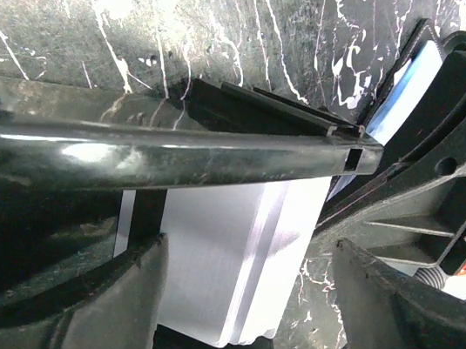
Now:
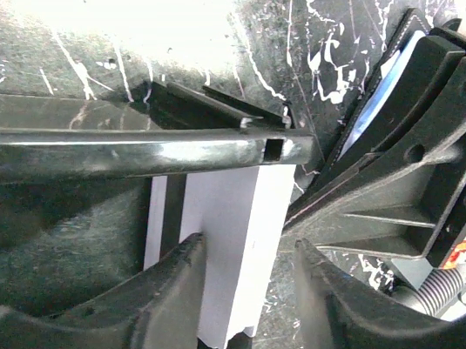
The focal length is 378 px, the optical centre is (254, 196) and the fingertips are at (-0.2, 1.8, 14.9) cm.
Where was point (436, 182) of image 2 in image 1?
[458, 193]
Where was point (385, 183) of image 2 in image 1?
[415, 193]
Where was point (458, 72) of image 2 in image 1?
out of view
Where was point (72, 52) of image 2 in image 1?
[116, 47]
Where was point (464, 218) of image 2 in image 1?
out of view
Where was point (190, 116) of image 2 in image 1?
[248, 119]
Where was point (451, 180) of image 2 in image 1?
out of view
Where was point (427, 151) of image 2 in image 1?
[459, 164]
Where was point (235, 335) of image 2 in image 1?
[257, 338]
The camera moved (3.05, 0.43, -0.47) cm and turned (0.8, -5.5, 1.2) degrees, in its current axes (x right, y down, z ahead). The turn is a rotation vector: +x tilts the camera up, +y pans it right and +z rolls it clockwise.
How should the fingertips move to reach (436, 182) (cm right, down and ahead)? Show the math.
Match in image 1: (458, 193)
Lens distortion: small
With the camera's turn undone = (458, 193) rotated by (-0.8, 5.5, -1.2) degrees = (507, 193)
Parallax in x = 507 - 436 = 71 px
Pixels from centre = 507 - 254 = 253 px
Depth = (focal length × move right - pixels from centre × move ahead) / parallax = (378 × 3.05 - 253 × (-0.47)) / 71 = (1152.9 - (-118.91)) / 71 = 1271.81 / 71 = 17.9 cm
Right of the camera = (x - centre x) × depth / focal length = (436 - 254) × 17.9 / 378 = 8.6 cm
Down from the camera = (y - centre y) × depth / focal length = (182 - 196) × 17.9 / 378 = -0.7 cm
From the fingertips = (right, down, depth) - fingertips = (8.6, -0.7, 17.9) - (-0.2, 1.8, 14.9) = (8.8, -2.5, 3.0) cm
Between the fingers? no
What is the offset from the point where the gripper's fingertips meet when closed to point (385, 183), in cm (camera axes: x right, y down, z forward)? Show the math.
Match in image 1: (415, 193)
Lens distortion: small
With the camera's turn undone = (415, 193) rotated by (-0.8, 5.5, -1.2) degrees = (460, 194)
Parallax in x = 460 - 385 = 75 px
Pixels from centre = 460 - 254 = 206 px
Depth = (focal length × move right - pixels from centre × move ahead) / parallax = (378 × 3.05 - 206 × (-0.47)) / 75 = (1152.9 - (-96.82)) / 75 = 1249.72 / 75 = 16.7 cm
Right of the camera = (x - centre x) × depth / focal length = (385 - 254) × 16.7 / 378 = 5.8 cm
Down from the camera = (y - centre y) × depth / focal length = (183 - 196) × 16.7 / 378 = -0.6 cm
From the fingertips = (right, down, depth) - fingertips = (5.8, -0.6, 16.7) - (-0.2, 1.8, 14.9) = (6.0, -2.4, 1.8) cm
Between the fingers? no
